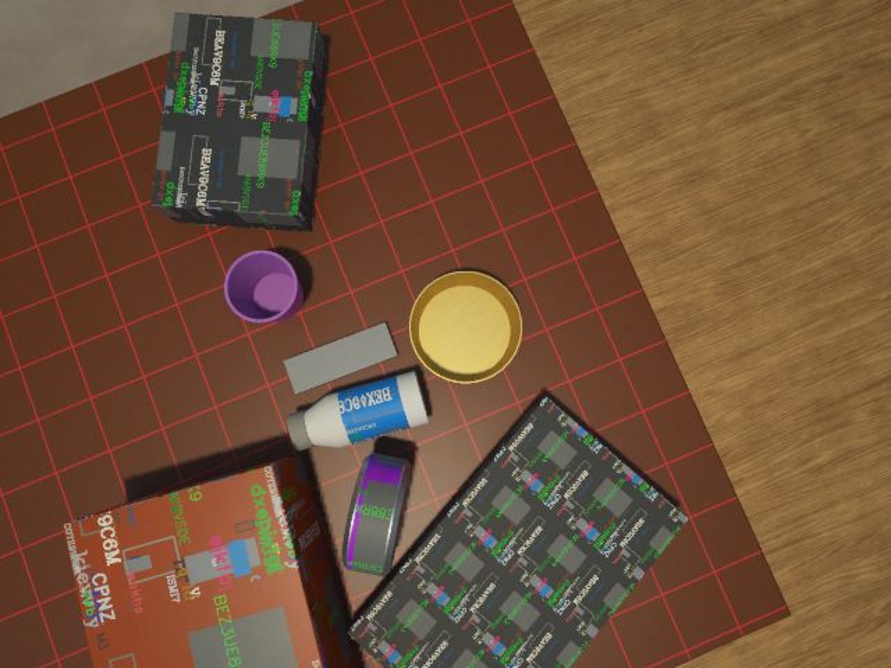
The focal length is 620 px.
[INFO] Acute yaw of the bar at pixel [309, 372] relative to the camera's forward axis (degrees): 69°
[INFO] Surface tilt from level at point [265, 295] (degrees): 0°
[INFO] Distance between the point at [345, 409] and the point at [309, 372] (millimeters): 57 mm
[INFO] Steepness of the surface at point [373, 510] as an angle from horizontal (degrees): 13°
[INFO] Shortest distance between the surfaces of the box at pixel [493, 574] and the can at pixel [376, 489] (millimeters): 8 mm
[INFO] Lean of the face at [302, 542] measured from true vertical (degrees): 0°
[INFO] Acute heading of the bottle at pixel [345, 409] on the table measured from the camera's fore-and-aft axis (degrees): 74°
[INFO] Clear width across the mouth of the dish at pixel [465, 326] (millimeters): 87 mm
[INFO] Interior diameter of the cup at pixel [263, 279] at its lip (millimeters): 51 mm
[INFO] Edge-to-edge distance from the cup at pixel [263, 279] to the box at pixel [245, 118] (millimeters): 29 mm
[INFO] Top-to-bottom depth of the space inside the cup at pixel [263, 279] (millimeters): 46 mm
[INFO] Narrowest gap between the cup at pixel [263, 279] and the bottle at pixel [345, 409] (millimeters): 70 mm
